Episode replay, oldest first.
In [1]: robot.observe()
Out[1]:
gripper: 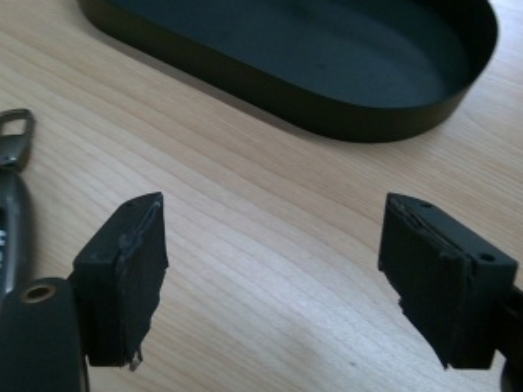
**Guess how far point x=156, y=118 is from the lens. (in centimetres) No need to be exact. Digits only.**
21

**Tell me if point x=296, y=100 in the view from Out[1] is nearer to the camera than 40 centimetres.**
yes

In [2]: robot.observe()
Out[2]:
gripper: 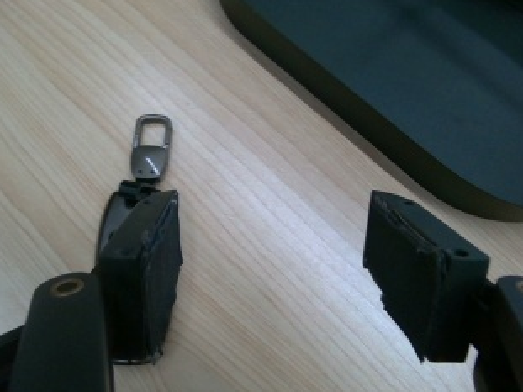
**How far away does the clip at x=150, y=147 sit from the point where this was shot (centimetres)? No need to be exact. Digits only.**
21

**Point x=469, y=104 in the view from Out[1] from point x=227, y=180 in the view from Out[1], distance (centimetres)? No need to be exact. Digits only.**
16

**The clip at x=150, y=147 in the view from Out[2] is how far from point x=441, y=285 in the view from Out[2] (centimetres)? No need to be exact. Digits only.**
18

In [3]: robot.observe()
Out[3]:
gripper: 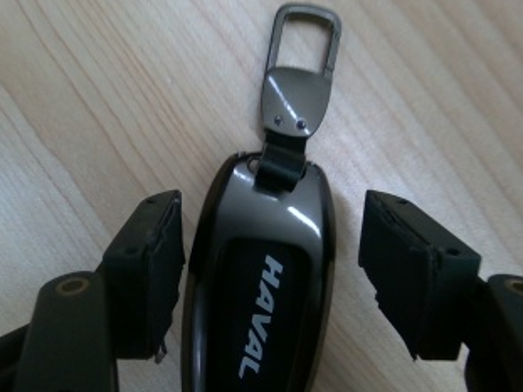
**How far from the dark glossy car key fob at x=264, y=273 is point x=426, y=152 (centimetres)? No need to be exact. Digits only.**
7

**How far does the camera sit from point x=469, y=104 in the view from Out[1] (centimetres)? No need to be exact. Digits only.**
23

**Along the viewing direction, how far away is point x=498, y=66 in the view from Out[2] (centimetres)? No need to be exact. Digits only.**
25

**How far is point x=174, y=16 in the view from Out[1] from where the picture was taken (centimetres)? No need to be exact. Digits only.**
26

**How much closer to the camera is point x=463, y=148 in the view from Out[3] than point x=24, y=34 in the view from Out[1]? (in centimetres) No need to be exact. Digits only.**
12

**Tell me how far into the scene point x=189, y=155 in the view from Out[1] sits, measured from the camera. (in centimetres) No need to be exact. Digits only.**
20

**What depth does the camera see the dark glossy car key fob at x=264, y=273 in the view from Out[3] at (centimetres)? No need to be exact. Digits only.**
9

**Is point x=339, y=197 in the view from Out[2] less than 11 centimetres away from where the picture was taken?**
no

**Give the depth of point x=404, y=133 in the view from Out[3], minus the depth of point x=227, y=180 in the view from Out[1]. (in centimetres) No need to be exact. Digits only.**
-7

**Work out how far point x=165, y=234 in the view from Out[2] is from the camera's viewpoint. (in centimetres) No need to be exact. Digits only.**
8

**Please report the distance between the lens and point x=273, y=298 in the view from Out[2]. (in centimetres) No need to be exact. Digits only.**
20

